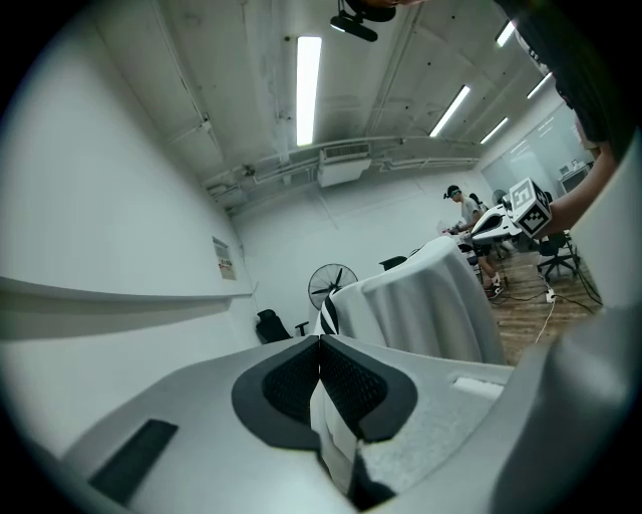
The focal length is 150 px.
**Question:** From the camera's viewpoint, is the point at [380, 244] closer in than the fan @ [331, 283]? Answer in JSON.
**Answer:** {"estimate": false}

